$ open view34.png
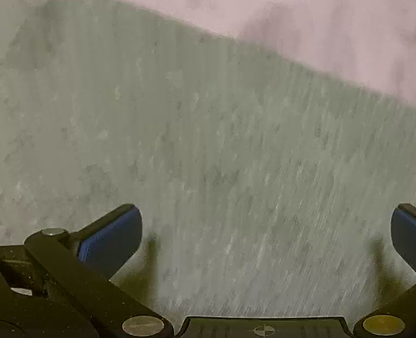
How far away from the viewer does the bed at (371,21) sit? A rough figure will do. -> 369mm
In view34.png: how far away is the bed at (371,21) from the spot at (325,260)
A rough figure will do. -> 292mm
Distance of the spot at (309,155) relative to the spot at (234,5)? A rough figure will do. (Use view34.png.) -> 204mm
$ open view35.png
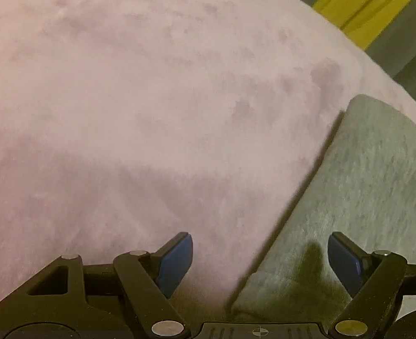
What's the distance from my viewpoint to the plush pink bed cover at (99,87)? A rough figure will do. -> 245mm
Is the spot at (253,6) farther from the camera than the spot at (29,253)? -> Yes
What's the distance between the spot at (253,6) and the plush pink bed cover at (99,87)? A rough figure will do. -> 262mm
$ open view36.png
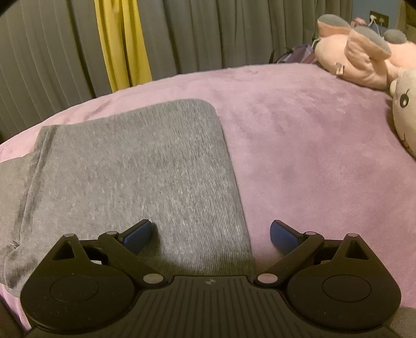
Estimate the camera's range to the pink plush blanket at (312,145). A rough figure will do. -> 225mm
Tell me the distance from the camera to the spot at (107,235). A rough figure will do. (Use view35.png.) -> 195mm
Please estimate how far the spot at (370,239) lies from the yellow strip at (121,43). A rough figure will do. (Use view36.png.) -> 1279mm
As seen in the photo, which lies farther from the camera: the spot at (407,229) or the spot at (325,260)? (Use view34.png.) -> The spot at (325,260)
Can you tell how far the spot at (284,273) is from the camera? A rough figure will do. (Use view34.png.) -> 177mm
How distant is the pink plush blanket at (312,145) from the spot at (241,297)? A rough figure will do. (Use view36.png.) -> 226mm
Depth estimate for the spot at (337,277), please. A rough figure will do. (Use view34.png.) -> 172mm
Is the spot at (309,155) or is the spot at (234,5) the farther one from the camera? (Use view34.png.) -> The spot at (234,5)
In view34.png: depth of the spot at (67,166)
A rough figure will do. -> 220mm
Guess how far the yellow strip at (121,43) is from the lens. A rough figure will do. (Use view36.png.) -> 842mm
